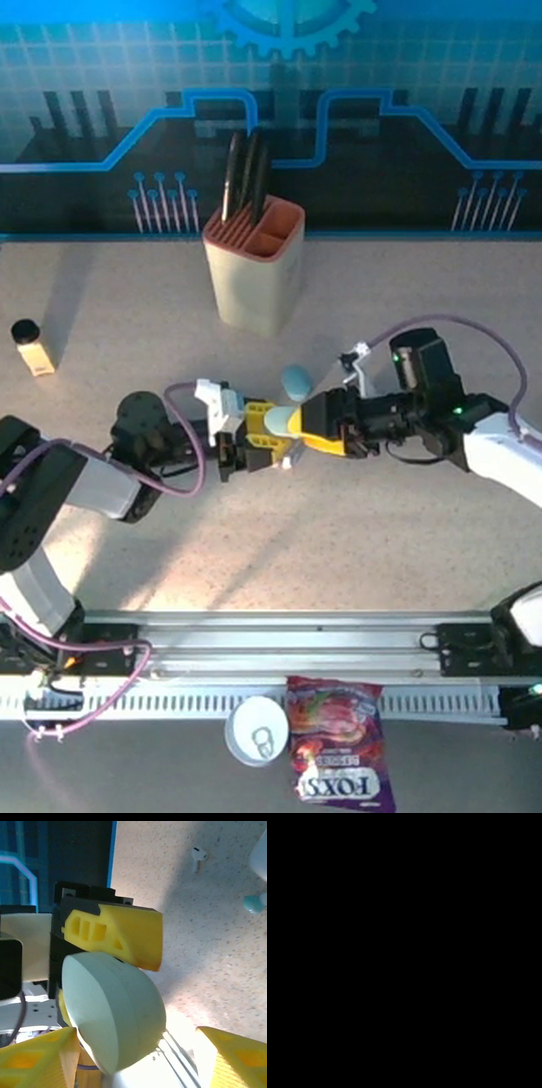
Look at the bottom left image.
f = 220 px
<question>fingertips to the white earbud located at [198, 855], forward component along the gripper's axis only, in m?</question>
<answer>It's 0.240m.</answer>
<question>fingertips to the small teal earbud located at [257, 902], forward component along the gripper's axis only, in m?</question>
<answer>It's 0.140m.</answer>
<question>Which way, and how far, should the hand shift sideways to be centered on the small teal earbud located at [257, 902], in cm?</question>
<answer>11.7cm right, roughly.</answer>
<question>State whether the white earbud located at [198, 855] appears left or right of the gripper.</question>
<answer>right</answer>
